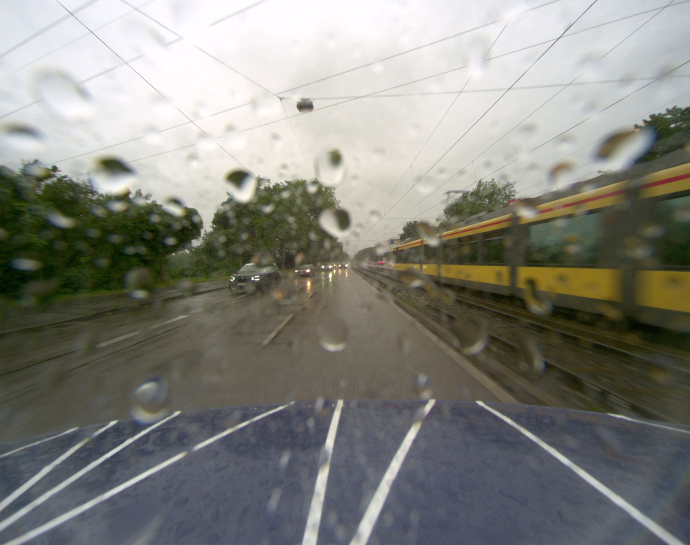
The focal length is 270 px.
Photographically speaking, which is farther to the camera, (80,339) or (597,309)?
(80,339)

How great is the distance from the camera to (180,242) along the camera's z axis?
735 inches

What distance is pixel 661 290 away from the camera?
4638 millimetres

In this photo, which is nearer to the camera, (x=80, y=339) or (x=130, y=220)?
(x=80, y=339)

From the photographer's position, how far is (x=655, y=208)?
4.74 metres

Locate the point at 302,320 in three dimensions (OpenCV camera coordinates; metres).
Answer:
(-1.23, 1.39, 7.93)

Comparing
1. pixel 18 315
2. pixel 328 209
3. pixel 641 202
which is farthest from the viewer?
pixel 328 209

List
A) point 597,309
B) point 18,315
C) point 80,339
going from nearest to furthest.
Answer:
1. point 597,309
2. point 80,339
3. point 18,315

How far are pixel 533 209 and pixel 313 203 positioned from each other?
40.0 meters

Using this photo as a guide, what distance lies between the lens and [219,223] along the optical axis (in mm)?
50770

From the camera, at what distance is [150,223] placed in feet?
47.4

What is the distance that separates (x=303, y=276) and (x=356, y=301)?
18.5 m

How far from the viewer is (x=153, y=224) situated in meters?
14.8

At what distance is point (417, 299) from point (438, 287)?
518 cm

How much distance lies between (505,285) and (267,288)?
10.9m

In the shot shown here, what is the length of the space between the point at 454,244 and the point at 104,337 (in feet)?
43.8

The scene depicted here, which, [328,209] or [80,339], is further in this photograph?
[328,209]

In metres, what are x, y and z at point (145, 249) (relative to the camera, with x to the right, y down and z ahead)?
(-11.66, -1.34, 15.64)

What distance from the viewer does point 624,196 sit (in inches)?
207

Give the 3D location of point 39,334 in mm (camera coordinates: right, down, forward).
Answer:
(-8044, 1623, 7080)

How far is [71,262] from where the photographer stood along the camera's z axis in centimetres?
1653

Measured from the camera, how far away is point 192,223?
1695cm

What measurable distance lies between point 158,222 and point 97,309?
22.3ft
